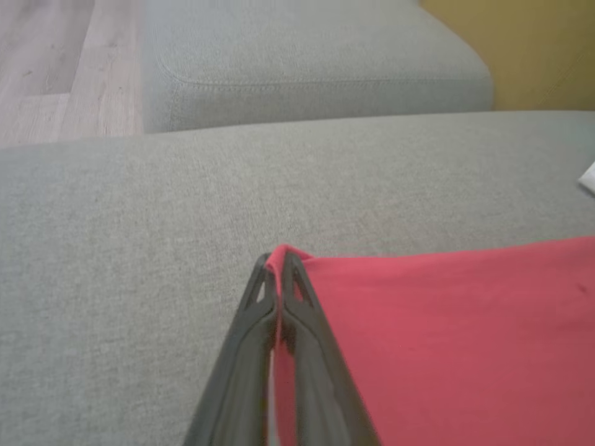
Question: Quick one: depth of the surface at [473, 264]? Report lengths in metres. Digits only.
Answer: 0.176

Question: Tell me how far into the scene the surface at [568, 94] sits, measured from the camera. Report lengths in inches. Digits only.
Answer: 19.9

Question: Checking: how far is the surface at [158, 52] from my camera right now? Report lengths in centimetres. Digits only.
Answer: 40.4

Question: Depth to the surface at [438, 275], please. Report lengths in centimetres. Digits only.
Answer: 16.9

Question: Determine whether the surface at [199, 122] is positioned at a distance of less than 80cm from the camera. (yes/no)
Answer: yes

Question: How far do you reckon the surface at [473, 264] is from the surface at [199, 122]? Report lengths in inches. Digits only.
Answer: 13.2

